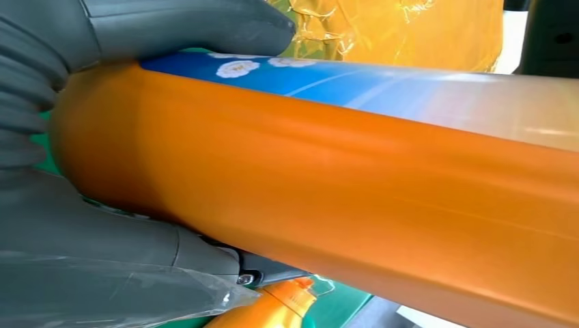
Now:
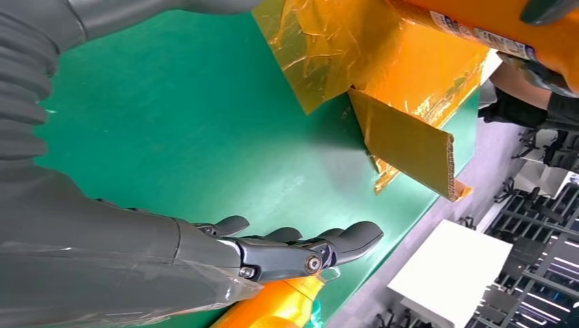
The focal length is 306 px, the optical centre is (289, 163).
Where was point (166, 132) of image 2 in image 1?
out of view
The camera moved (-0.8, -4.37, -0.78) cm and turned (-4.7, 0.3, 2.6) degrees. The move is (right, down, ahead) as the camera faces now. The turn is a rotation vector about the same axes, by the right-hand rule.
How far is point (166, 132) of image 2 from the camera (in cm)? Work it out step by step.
In image 1: out of view, so can't triangulate
Estimated depth ≈ 6.8 cm
